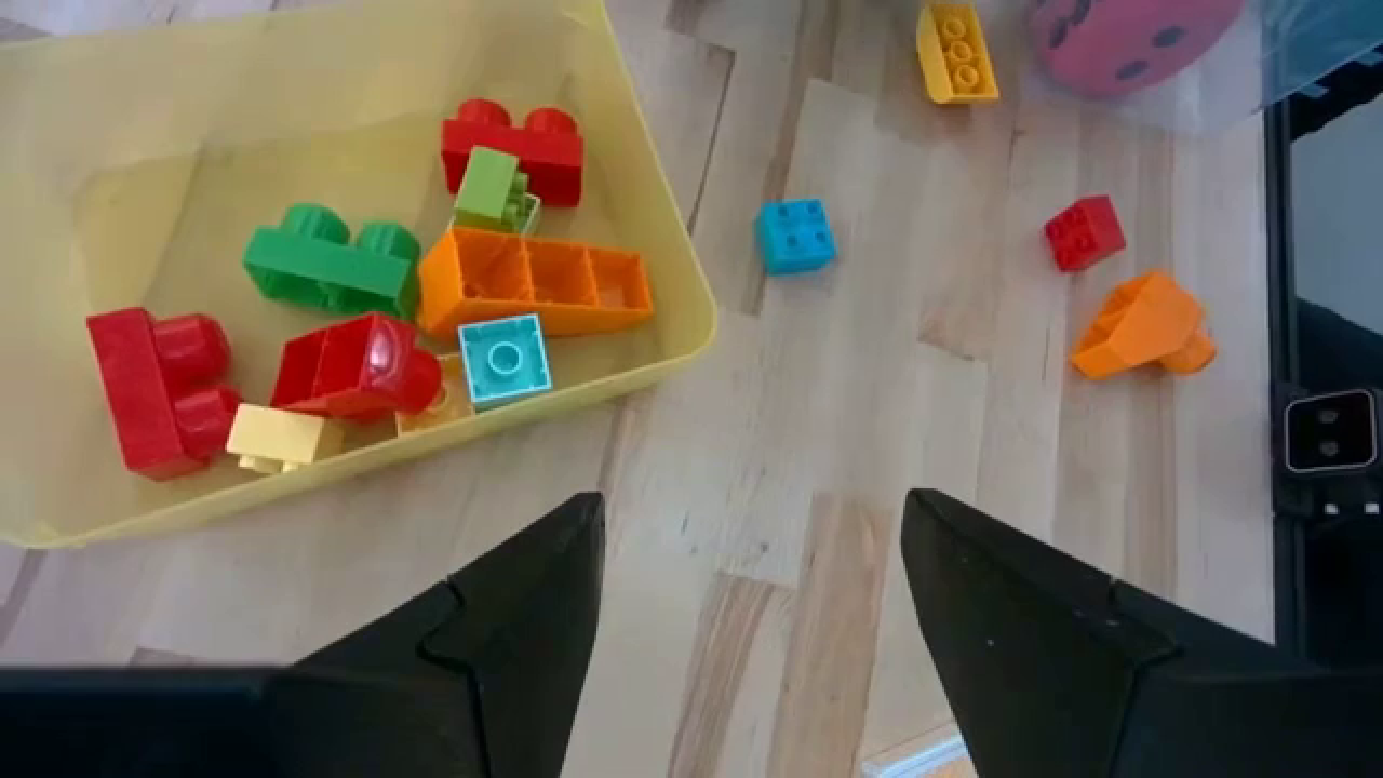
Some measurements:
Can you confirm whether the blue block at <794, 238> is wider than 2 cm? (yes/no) Yes.
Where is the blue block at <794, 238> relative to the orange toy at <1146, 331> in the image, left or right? Left.
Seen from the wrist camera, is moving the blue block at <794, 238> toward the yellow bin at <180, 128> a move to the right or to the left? Left.
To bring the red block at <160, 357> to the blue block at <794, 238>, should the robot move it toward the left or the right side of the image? Right.
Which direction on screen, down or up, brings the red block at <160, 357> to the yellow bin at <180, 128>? Up.
